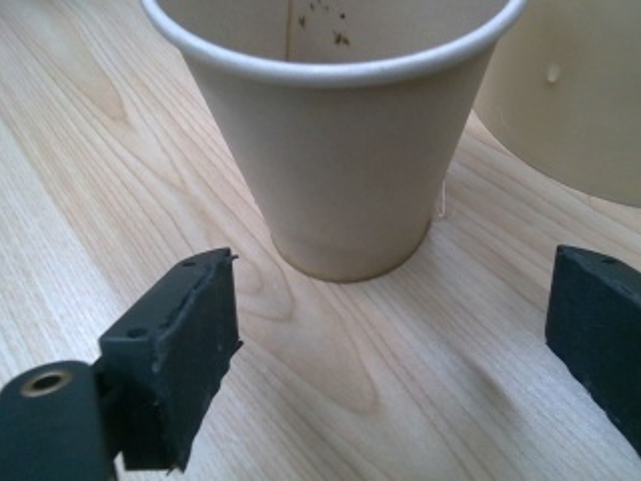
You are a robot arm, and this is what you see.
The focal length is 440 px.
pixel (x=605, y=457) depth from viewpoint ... 10.3 cm
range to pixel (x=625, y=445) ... 10.4 cm
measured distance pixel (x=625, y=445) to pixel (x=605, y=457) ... 0.6 cm
